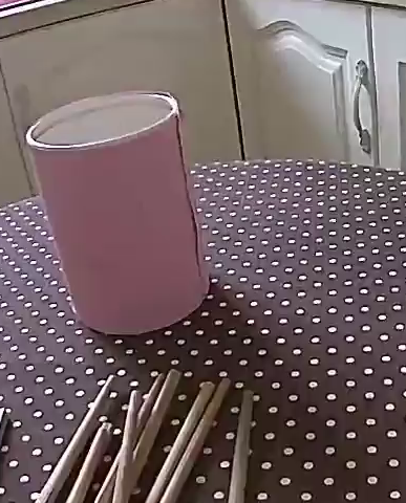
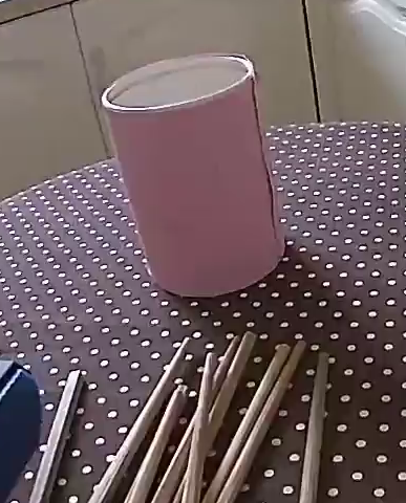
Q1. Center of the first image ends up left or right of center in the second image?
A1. right

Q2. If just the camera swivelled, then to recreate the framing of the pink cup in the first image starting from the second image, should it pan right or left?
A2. right

